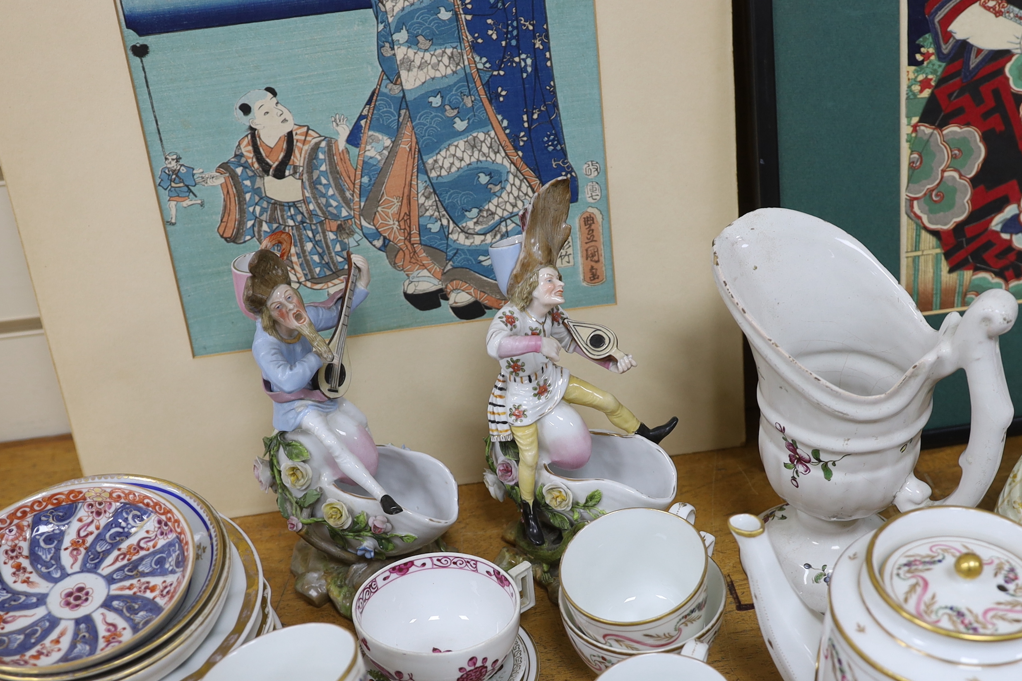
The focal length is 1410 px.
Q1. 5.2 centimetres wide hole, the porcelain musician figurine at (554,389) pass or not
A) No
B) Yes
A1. A)

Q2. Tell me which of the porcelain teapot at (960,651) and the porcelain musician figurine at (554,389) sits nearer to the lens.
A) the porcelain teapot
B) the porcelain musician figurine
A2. A)

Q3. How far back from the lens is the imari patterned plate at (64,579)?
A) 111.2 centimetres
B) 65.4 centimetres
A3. B)

